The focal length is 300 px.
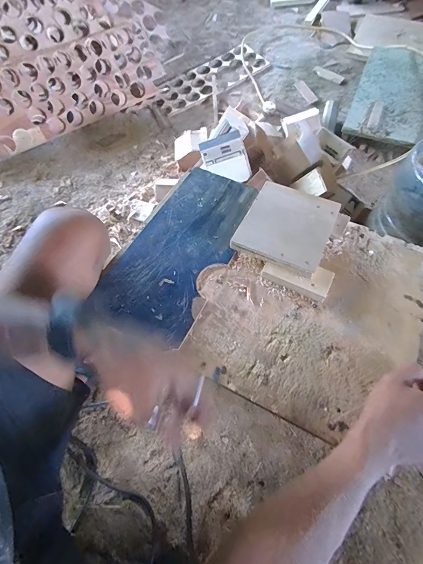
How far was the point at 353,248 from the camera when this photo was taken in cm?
48.7

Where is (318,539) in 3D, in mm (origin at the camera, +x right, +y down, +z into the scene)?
(94, 227, 265)

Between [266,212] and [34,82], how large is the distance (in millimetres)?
1064

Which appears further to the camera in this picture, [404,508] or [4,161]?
[4,161]

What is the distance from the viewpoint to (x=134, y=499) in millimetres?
548

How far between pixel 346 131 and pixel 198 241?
0.719 meters

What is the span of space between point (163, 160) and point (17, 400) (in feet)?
2.758

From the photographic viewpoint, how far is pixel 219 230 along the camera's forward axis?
19.90 inches

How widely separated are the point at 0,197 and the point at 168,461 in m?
0.905

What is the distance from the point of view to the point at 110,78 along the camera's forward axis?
1.130 m

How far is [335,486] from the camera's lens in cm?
28.0

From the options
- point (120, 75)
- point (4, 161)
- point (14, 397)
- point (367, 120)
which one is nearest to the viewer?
point (14, 397)

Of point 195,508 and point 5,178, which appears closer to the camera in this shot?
point 195,508

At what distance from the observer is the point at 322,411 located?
360 mm

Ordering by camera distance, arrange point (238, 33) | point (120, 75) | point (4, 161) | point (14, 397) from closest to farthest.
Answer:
point (14, 397) < point (4, 161) < point (120, 75) < point (238, 33)

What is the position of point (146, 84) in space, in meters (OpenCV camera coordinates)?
(-0.256, -0.779, 1.187)

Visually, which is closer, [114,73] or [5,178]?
[5,178]

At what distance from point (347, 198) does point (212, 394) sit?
569mm

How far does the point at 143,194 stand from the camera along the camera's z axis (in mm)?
920

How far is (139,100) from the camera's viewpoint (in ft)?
3.846

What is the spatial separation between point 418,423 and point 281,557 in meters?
0.182

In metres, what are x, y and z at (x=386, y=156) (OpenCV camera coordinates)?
(0.567, -0.407, 0.977)

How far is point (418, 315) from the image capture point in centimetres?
42.4
